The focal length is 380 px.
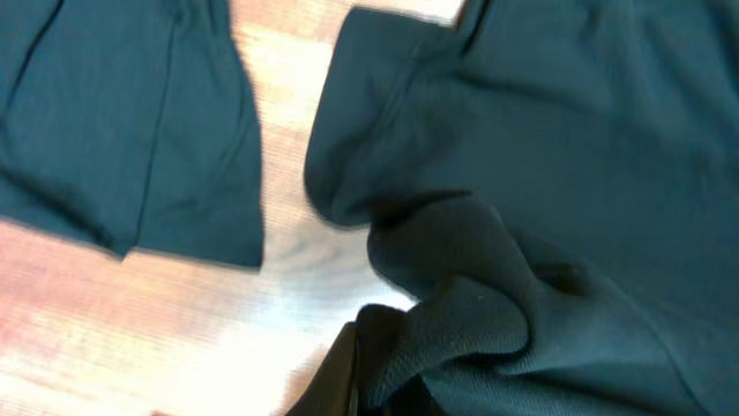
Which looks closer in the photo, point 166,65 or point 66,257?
point 166,65

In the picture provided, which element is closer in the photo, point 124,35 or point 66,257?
point 124,35

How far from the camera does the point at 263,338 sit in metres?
0.34

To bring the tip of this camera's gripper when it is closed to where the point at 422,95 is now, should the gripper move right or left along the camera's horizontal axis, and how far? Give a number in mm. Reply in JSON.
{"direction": "right", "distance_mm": 43}

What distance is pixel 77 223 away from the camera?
311 millimetres

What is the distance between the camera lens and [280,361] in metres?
0.34

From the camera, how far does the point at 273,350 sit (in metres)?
0.34

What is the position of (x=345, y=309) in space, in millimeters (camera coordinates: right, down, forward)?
(-22, 90, 336)

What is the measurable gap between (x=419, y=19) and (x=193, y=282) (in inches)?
11.73

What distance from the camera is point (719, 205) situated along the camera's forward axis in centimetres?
31.6

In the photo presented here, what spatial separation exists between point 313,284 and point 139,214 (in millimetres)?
160

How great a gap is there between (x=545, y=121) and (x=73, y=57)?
0.39 m

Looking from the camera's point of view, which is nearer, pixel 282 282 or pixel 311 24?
pixel 311 24

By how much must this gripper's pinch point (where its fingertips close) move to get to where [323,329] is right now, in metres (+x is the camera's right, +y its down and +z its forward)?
(-0.042, 0.076, 0.245)

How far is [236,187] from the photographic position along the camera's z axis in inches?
12.40

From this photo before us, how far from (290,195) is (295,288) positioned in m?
0.08

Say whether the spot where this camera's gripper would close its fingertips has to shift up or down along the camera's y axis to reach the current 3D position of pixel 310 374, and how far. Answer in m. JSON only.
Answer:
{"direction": "down", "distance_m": 0.120}

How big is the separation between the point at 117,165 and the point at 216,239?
0.10 m

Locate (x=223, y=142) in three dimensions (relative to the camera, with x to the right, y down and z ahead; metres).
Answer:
(-0.122, -0.055, 0.311)

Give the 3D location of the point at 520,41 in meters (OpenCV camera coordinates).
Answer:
(0.120, -0.135, 0.299)

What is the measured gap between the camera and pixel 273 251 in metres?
0.33

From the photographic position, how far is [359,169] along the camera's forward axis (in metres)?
0.31

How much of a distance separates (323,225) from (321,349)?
115mm

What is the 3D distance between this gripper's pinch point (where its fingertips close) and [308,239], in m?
0.24

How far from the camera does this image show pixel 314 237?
1.079ft
